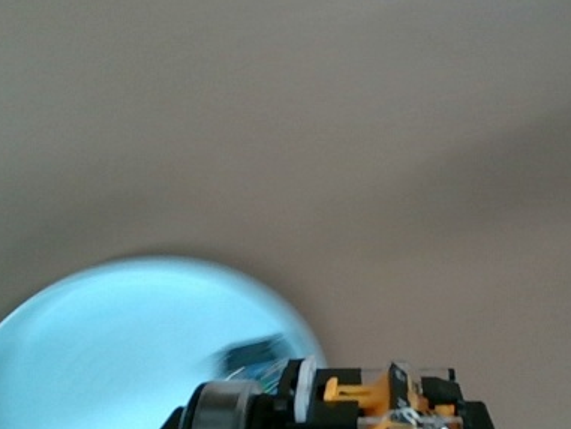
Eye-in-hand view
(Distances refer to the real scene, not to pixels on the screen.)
1. The spot at (248, 276) to the spot at (231, 111), how far? A rough figure will do.
9 centimetres or so.
2. please estimate depth for the spot at (343, 95)
A rough figure will do.
The camera is 31 centimetres from the spot at (343, 95).
3. Depth estimate for the blue plate at (63, 351), please. A rough figure will do.
It's about 33 centimetres away.
